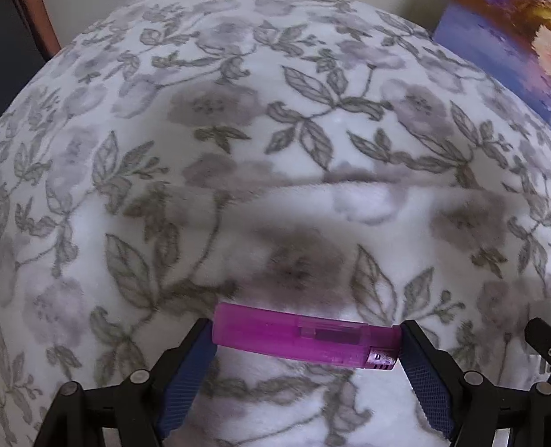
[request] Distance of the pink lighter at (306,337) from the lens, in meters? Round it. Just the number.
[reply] 0.10
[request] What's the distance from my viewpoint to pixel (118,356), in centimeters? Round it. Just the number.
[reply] 13
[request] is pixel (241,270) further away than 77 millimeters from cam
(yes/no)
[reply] yes
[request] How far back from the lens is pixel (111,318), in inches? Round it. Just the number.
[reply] 5
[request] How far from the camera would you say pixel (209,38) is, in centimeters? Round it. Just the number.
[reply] 23
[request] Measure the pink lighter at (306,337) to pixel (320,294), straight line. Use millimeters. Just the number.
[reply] 46
